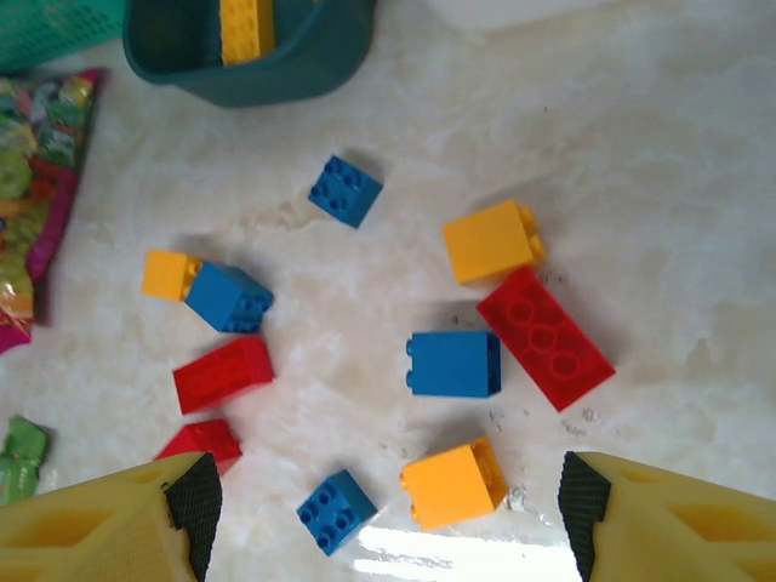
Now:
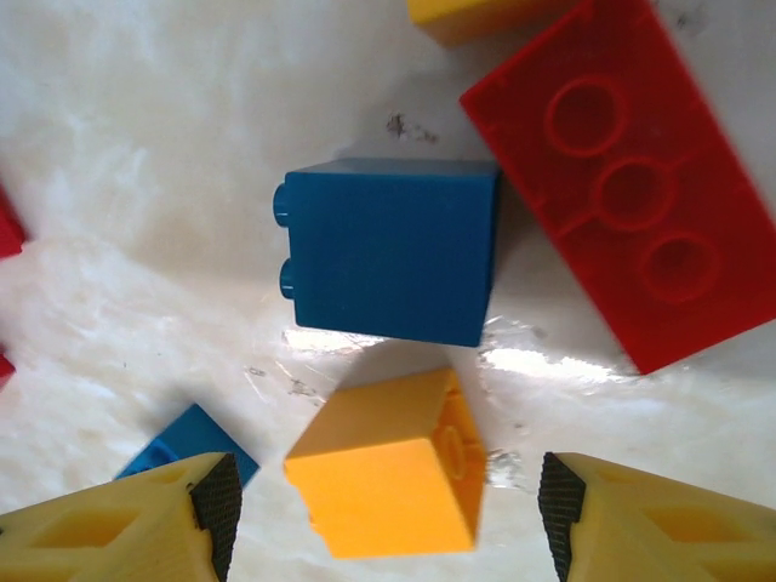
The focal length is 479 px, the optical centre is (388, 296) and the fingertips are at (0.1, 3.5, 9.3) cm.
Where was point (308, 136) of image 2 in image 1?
[418, 325]
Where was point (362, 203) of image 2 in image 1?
[442, 343]
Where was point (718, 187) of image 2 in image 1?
[571, 334]
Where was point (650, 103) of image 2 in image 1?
[541, 307]
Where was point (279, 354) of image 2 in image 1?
[396, 434]
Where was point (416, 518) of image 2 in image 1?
[466, 495]
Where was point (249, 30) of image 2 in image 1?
[396, 285]
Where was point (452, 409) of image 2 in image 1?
[485, 451]
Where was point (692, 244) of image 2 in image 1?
[567, 356]
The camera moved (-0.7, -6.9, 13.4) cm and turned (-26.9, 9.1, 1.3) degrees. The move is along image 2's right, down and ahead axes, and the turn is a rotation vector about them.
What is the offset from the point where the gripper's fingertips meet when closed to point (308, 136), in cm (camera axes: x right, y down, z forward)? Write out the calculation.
In image 1: (418, 325)
Lens distortion: small
Without the rotation = (418, 325) rotated by (26.9, -9.1, -1.3) degrees = (337, 88)
Parallax in y = 88 − 136 = -48 px
Pixels from centre = 88 − 296 = -208 px
Depth = (focal length × move down − pixels from centre × move ahead) / parallax = (479 × (-6.9) − (-208) × 13.4) / (-48) = (-3305.1 − (-2787.2)) / (-48) = -517.9 / (-48) = 10.8 cm
Right of the camera = (x − centre x) × depth / focal length = (308 − 388) × 10.8 / 479 = -1.8 cm
Down from the camera = (y − centre y) × depth / focal length = (136 − 296) × 10.8 / 479 = -3.6 cm
Offset = (right, down, depth) − fingertips = (-1.8, -3.6, 10.8) − (0.1, 3.5, 9.3) = (-1.9, -7.1, 1.5) cm
Is that point where the fingertips would close? no
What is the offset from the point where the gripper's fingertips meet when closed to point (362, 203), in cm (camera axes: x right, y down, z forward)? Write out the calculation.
In image 1: (442, 343)
Lens distortion: small
Without the rotation = (442, 343) rotated by (26.9, -9.1, -1.3) degrees = (364, 109)
Parallax in y = 109 − 203 = -94 px
Pixels from centre = 109 − 296 = -187 px
Depth = (focal length × move down − pixels from centre × move ahead) / parallax = (479 × (-6.9) − (-187) × 13.4) / (-94) = (-3305.1 − (-2505.8)) / (-94) = -799.3 / (-94) = 8.5 cm
Right of the camera = (x − centre x) × depth / focal length = (362 − 388) × 8.5 / 479 = -0.5 cm
Down from the camera = (y − centre y) × depth / focal length = (203 − 296) × 8.5 / 479 = -1.7 cm
Offset = (right, down, depth) − fingertips = (-0.5, -1.7, 8.5) − (0.1, 3.5, 9.3) = (-0.6, -5.2, -0.8) cm
Is that point where the fingertips would close? no
